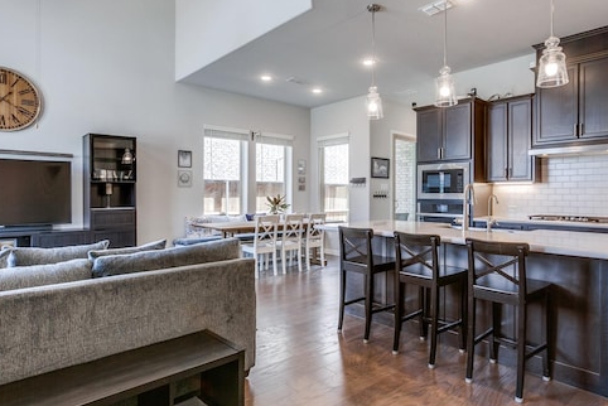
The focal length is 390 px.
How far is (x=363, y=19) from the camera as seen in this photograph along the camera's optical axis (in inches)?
152

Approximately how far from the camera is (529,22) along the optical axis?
390 centimetres

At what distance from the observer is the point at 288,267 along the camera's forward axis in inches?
240

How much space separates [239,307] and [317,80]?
14.2 ft

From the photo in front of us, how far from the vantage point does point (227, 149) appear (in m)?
6.89

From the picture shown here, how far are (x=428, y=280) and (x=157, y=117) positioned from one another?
495cm

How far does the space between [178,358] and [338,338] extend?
1652mm

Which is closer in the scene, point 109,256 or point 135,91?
point 109,256

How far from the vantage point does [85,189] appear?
5346 millimetres

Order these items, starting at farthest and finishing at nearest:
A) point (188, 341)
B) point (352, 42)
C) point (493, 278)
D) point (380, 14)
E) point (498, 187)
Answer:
1. point (498, 187)
2. point (352, 42)
3. point (380, 14)
4. point (493, 278)
5. point (188, 341)

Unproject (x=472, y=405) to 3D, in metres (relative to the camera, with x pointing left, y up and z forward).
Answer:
(-0.96, -1.16, 2.22)

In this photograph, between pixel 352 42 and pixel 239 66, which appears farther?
pixel 239 66

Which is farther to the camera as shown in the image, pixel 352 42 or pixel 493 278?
pixel 352 42

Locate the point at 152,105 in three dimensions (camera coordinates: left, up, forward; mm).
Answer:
(2345, 1508, 6011)

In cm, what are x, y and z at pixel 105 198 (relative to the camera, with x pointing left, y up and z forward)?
(283, 6, 556)

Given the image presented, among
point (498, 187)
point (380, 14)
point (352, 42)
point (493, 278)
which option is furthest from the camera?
point (498, 187)

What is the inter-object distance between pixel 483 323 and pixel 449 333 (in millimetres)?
285

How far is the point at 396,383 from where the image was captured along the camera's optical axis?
2.47 metres

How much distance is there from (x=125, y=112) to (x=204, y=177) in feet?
5.11

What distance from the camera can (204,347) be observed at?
79.1 inches

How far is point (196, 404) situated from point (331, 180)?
19.2ft

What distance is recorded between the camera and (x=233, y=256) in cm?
255

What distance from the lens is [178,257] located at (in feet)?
7.59
